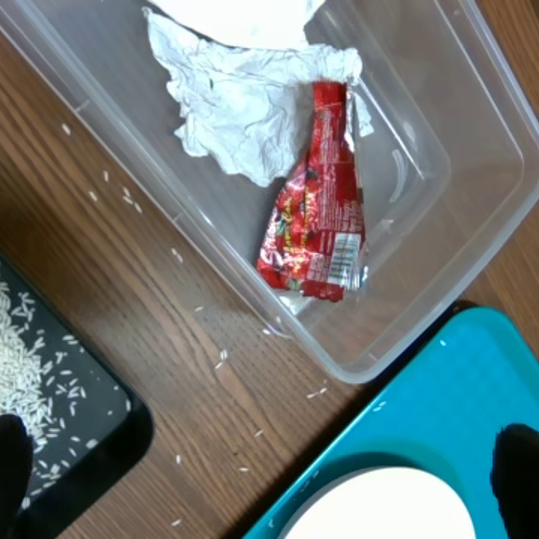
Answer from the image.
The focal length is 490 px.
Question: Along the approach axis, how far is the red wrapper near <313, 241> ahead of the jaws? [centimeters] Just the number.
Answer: 22.0

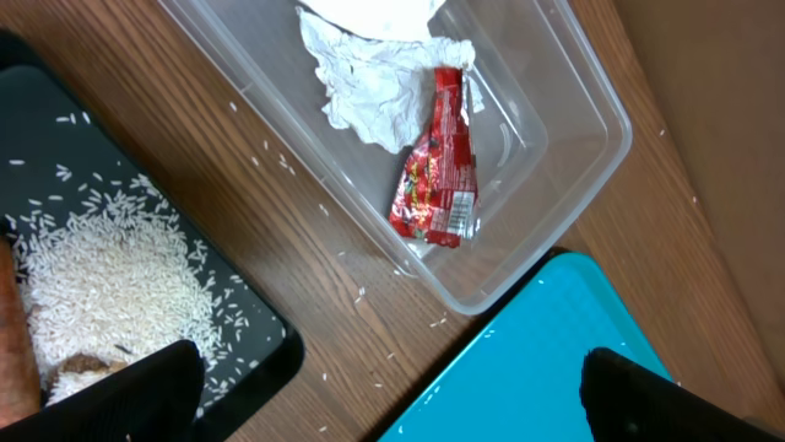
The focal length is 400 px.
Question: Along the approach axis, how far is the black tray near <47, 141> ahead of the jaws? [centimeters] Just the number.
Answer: 17.0

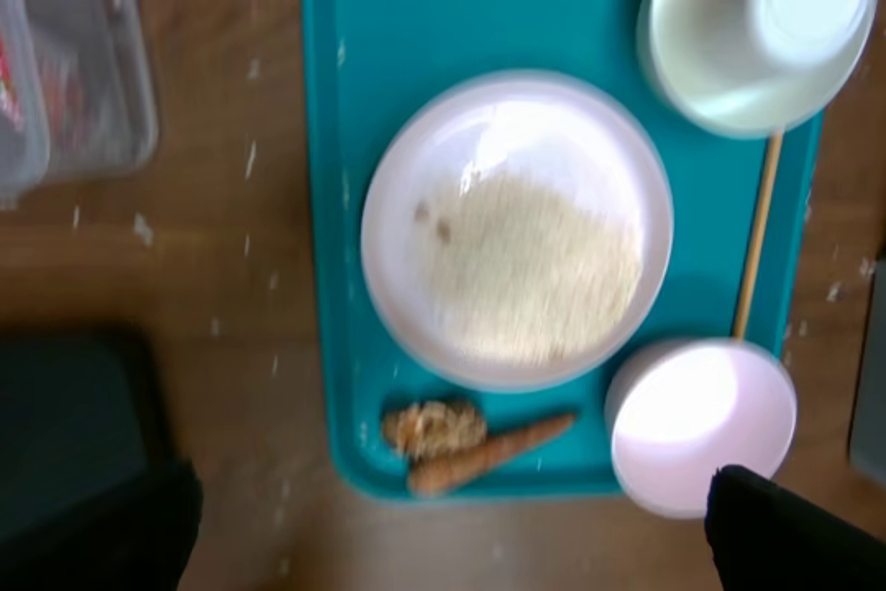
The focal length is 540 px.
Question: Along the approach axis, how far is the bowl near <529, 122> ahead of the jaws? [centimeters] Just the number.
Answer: 25.0

